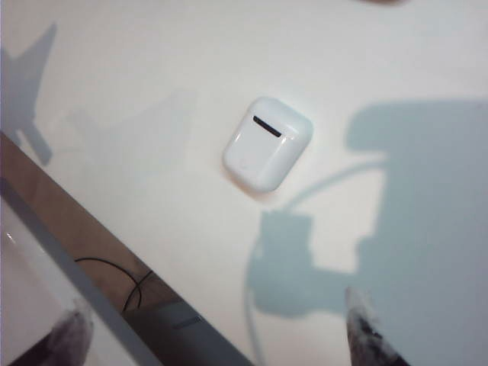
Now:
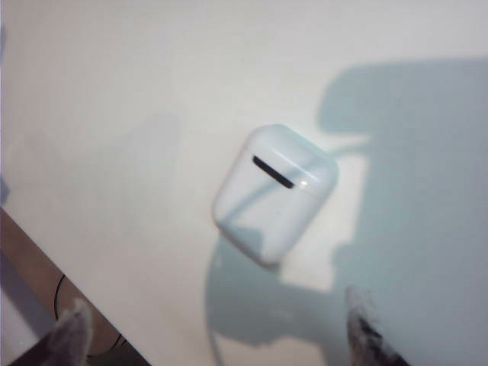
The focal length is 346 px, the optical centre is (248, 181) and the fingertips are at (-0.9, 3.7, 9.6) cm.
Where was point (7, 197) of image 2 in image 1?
[49, 159]
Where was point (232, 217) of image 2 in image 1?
[237, 159]
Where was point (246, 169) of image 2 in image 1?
[248, 126]
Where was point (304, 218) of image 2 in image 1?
[288, 159]
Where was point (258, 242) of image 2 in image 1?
[255, 175]
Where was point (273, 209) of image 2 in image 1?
[267, 152]
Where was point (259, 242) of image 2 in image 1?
[256, 174]
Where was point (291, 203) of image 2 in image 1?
[279, 147]
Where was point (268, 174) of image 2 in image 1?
[264, 128]
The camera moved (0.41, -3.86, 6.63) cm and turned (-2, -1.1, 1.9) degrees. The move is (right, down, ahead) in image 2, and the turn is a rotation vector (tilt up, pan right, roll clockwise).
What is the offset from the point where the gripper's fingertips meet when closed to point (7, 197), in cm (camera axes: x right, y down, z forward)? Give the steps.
Match in image 1: (49, 159)
Lens distortion: small
Corrected for the turn = (49, 159) rotated by (2, 1.1, -1.9) degrees = (56, 154)
Parallax in x = 56 - 7 = 49 px
Pixels from centre = 56 - 248 = -192 px
Depth = (focal length * move right - pixels from centre * move ahead) / parallax = (346 * 0.41 - (-192) * 6.63) / 49 = (141.86 - (-1272.96)) / 49 = 1414.82 / 49 = 28.9 cm
Right of the camera = (x - centre x) * depth / focal length = (7 - 248) * 28.9 / 346 = -20.1 cm
Down from the camera = (y - centre y) * depth / focal length = (197 - 181) * 28.9 / 346 = 1.3 cm
From the fingertips = (right, down, depth) - fingertips = (-20.1, 1.3, 28.9) - (-0.9, 3.7, 9.6) = (-19.2, -2.4, 19.3) cm
If I closed now, would that point be between the fingertips? no
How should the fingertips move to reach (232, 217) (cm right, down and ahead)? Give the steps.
Match in image 1: (237, 159)
Lens distortion: small
Corrected for the turn = (237, 159) rotated by (2, 1.1, -1.9) degrees = (243, 147)
Parallax in y = 147 - 217 = -70 px
Pixels from centre = 147 - 181 = -34 px
Depth = (focal length * move down - pixels from centre * move ahead) / parallax = (346 * (-3.86) - (-34) * 6.63) / (-70) = (-1335.56 - (-225.42)) / (-70) = -1110.14 / (-70) = 15.9 cm
Right of the camera = (x - centre x) * depth / focal length = (232 - 248) * 15.9 / 346 = -0.7 cm
Down from the camera = (y - centre y) * depth / focal length = (217 - 181) * 15.9 / 346 = 1.7 cm
From the fingertips = (right, down, depth) - fingertips = (-0.7, 1.7, 15.9) - (-0.9, 3.7, 9.6) = (0.2, -2.0, 6.3) cm
If I closed now, would that point be between the fingertips? no
